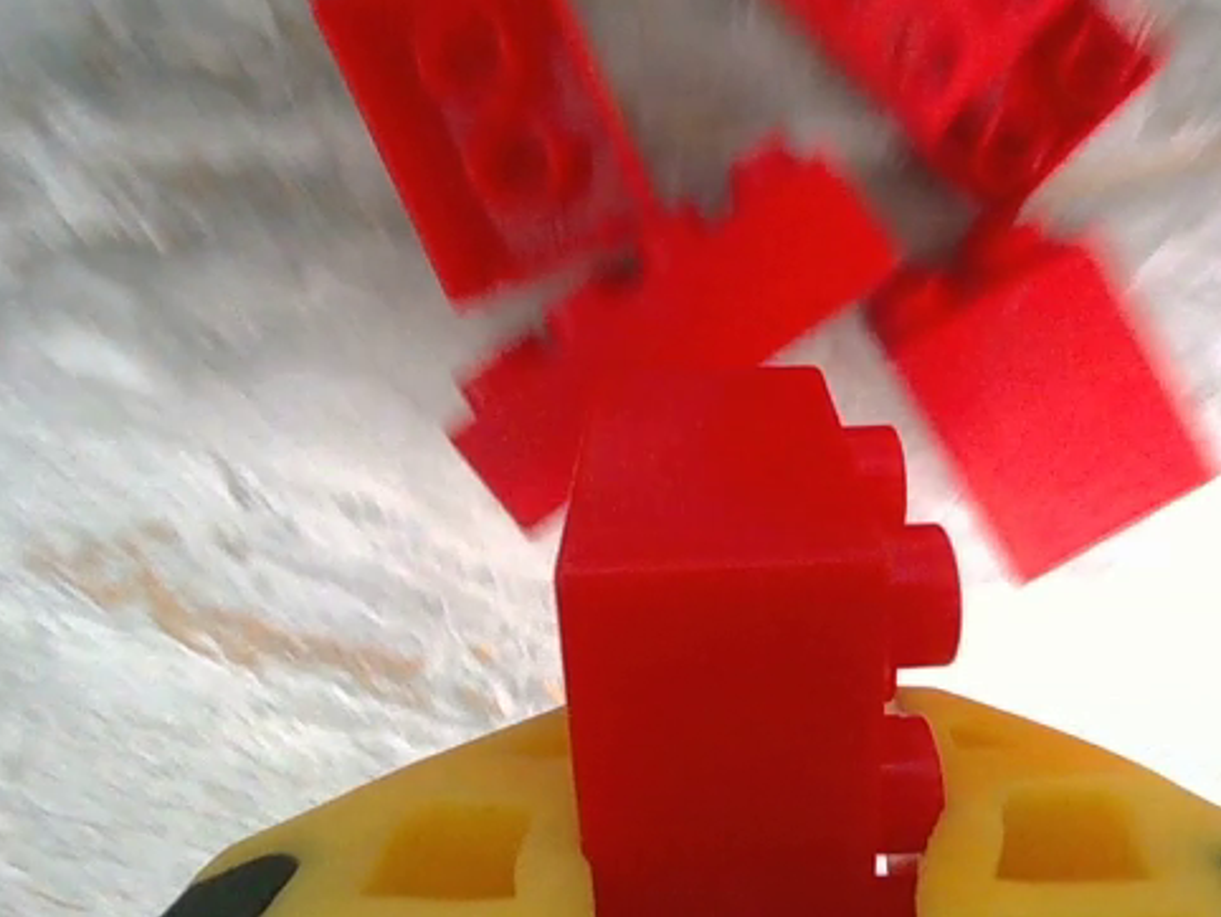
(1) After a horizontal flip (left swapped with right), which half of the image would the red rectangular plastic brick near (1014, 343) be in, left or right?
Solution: Left
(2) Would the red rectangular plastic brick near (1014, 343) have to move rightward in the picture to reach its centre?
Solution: No
